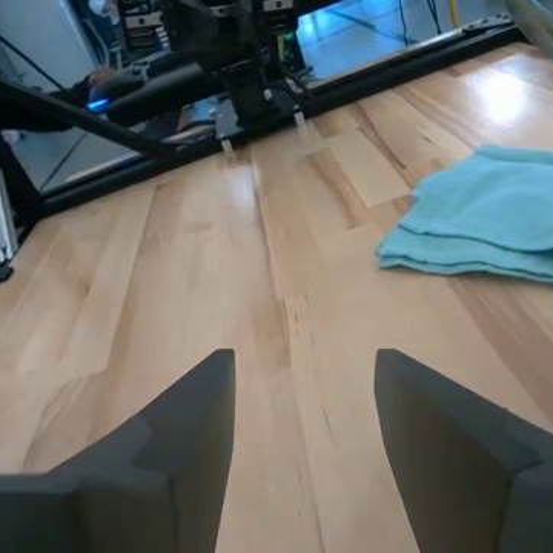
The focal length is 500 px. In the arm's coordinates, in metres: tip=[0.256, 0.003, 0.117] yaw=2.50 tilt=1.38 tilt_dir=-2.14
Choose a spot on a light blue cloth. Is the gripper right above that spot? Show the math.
Light blue cloth: pixel (526, 214)
Spot straight below the gripper: below the image
Error right in the image ≈ 0.131 m
Error up in the image ≈ 0.224 m
Image right, in the arm's axes = (cos(yaw), sin(yaw)) = (cos(2.50), sin(2.50)) = (-0.801, 0.598)
Image up, in the arm's axes = (-sin(yaw), cos(yaw)) = (-0.598, -0.801)
Move = error right × image right + error up × image up = 0.131 × (-0.801, 0.598) + 0.224 × (-0.598, -0.801) = (-0.239, -0.101) m
Target = tip + move = (0.256, 0.003) + (-0.239, -0.101) = (0.017, -0.098) m
Distance to move = √((-0.239)² + (-0.101)²) = 0.259 m
Lined up (within 0.02 m)? 0.259 ≥ 0.02, so no
